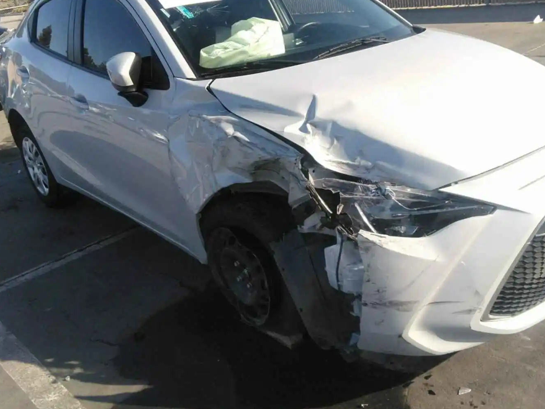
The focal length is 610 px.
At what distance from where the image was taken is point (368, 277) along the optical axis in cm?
228

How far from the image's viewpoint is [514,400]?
2664 mm

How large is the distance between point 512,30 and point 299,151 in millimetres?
9562

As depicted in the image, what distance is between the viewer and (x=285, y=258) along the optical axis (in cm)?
261

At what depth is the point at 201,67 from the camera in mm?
3213

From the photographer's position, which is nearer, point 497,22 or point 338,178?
point 338,178

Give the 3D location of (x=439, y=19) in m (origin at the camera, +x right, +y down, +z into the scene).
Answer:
(3.75, -4.16, 13.39)

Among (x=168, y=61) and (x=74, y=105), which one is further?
(x=74, y=105)

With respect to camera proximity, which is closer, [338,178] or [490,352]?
[338,178]

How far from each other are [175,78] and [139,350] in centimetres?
149

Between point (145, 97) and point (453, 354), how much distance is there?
6.85 feet

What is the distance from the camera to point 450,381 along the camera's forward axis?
9.33 ft

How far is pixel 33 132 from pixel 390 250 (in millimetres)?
3862

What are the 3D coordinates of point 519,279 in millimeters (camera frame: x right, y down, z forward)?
(963, 293, 2336)

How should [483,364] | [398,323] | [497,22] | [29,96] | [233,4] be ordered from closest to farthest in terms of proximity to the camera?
[398,323] → [483,364] → [233,4] → [29,96] → [497,22]

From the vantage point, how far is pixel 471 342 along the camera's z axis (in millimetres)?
2453

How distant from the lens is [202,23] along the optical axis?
11.4ft

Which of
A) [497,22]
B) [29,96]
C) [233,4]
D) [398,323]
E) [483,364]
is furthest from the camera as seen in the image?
[497,22]

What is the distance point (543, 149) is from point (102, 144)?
8.77 ft

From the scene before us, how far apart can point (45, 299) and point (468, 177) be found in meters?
2.97

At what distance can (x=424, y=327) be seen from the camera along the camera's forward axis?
2361mm

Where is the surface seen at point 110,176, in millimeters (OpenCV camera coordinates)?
(-1050, -185, 4041)

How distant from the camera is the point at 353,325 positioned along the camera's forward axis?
2.42 metres
